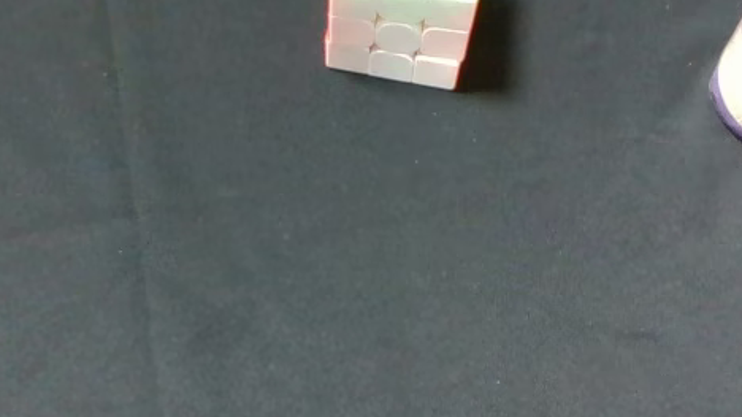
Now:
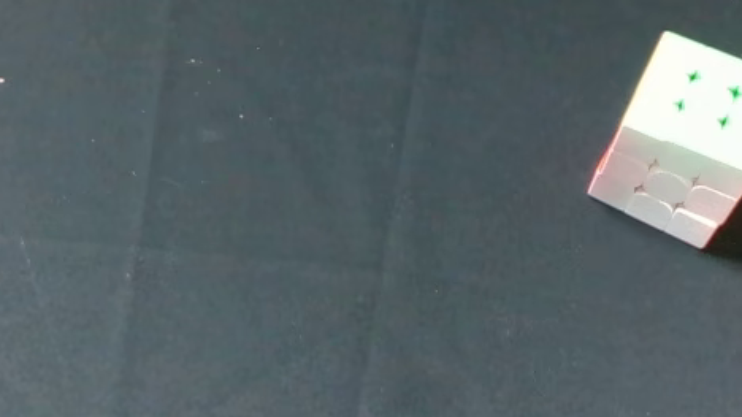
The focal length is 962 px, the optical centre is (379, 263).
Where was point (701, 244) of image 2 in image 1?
[451, 86]
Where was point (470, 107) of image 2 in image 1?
[177, 6]
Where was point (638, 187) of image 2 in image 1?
[372, 46]
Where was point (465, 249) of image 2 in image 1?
[217, 163]
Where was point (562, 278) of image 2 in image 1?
[325, 162]
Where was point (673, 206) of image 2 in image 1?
[411, 56]
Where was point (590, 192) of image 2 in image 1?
[328, 63]
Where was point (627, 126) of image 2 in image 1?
out of view
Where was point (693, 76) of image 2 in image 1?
out of view
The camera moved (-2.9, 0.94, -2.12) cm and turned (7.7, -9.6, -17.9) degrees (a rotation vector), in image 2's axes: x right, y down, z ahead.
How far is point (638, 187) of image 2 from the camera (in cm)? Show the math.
In image 1: (372, 46)
Lens distortion: small
With the camera's turn undone = (372, 46) rotated by (-7.7, 9.6, 17.9) degrees = (578, 208)
Disparity in x = 578 - 638 = -60 px
Pixels from centre = 578 - 379 = 199 px
Depth = (focal length * move right - pixels from centre * move ahead) / disparity = (962 * (-2.9) - 199 * (-2.12)) / (-60) = (-2789.8 - (-421.88)) / (-60) = -2367.92 / (-60) = 39.5 cm
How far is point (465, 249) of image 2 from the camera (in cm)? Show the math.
In image 1: (217, 163)
Lens distortion: small
With the camera's turn undone = (217, 163) rotated by (-7.7, 9.6, 17.9) degrees = (396, 272)
Disparity in x = 396 - 465 = -69 px
Pixels from centre = 396 - 379 = 17 px
Depth = (focal length * move right - pixels from centre * move ahead) / disparity = (962 * (-2.9) - 17 * (-2.12)) / (-69) = (-2789.8 - (-36.04)) / (-69) = -2753.76 / (-69) = 39.9 cm
